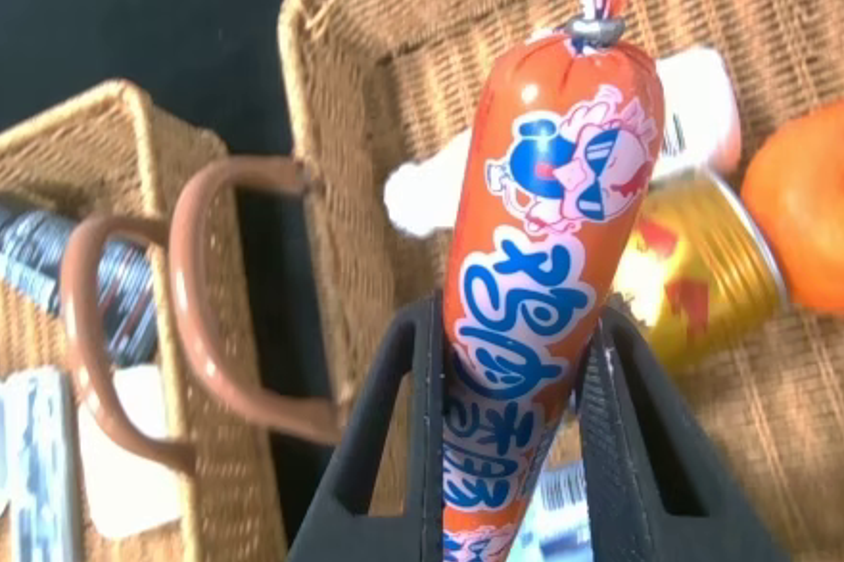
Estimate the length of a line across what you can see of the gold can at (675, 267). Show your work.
Physical size ~ 4.9 cm
Edge pixels: (626, 300), (751, 218)
Size in pixels = sqrt((751 - 626)**2 + (300 - 218)**2) = 149 px
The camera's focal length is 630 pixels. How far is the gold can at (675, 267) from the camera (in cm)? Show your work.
Depth = focal length * physical size / size in pixels = 630 * 4.9 / 149 = 20.7 cm
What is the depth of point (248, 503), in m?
0.306
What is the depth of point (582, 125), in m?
0.083
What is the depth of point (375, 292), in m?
0.295
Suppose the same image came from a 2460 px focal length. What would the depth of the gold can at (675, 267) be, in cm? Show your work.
Depth = focal length * physical size / size in pixels = 2460 * 4.9 / 149 = 80.9 cm
